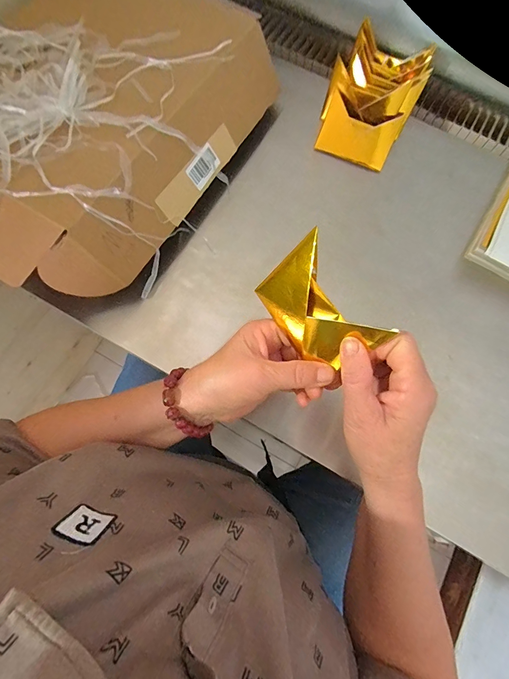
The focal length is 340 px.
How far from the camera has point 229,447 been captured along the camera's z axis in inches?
42.79

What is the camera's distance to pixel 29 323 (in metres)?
0.790

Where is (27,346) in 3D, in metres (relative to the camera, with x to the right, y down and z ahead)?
(-0.548, 0.017, 0.823)

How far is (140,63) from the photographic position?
0.385 meters

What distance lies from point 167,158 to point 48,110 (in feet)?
0.397

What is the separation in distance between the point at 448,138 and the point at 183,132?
0.392m

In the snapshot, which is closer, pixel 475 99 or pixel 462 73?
pixel 462 73

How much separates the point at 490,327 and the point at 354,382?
26.7 centimetres

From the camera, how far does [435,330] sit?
0.413 meters

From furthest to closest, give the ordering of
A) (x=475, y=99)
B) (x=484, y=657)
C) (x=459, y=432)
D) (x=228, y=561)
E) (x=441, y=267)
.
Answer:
(x=484, y=657) > (x=475, y=99) > (x=441, y=267) > (x=459, y=432) > (x=228, y=561)

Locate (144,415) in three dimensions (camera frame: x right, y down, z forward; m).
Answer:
(-0.095, 0.066, 0.295)

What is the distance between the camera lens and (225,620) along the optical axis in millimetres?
205

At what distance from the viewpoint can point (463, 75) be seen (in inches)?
18.54

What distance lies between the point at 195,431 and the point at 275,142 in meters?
0.416

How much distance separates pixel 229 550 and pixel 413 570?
14.9 centimetres

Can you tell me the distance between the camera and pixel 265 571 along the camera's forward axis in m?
0.235

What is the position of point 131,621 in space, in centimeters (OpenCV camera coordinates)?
(-6.3, 14.4, 17.5)

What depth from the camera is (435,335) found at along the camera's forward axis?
1.351 ft

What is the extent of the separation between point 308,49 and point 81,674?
73.1 cm

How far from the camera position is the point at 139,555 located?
204 mm

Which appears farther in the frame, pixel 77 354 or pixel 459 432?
pixel 77 354

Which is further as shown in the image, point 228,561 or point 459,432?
point 459,432

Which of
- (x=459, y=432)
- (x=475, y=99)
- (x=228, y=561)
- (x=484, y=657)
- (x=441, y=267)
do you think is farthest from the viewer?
(x=484, y=657)
